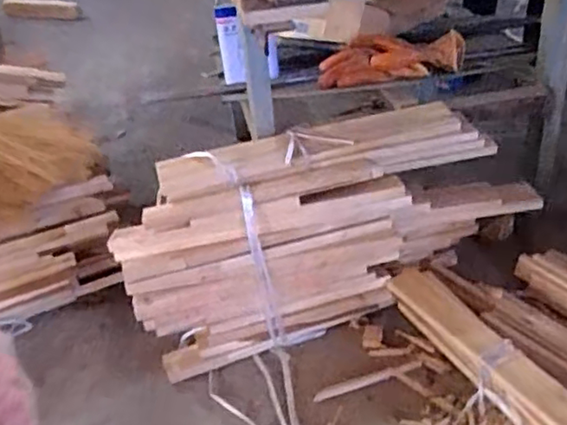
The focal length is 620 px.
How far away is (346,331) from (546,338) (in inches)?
12.45

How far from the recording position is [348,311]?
1058 millimetres

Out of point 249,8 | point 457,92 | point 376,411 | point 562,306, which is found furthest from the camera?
point 457,92

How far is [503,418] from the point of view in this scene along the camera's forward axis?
35.18 inches

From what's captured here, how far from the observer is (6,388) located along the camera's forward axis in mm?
395

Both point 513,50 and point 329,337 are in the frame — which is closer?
point 329,337

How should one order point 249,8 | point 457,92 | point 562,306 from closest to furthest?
point 249,8, point 562,306, point 457,92

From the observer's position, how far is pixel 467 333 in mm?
936

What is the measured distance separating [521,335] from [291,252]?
0.387m

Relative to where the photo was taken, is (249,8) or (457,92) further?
(457,92)

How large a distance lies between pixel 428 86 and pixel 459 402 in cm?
56.2

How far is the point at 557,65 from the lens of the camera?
1201 millimetres

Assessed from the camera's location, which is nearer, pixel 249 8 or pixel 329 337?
pixel 249 8

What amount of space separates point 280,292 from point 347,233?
0.146 meters

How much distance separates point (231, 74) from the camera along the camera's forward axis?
1.263m

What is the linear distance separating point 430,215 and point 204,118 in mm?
950

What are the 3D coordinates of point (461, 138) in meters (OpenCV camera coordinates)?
(0.300, -0.124, 1.050)

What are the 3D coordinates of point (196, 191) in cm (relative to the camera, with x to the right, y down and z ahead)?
(-14.1, -3.4, 99.5)

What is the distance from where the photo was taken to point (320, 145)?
1036mm

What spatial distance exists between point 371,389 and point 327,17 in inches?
28.22

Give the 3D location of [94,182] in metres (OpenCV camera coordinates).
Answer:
(-0.366, -0.059, 1.187)

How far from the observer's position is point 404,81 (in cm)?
115.3

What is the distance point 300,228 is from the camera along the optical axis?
0.989 m
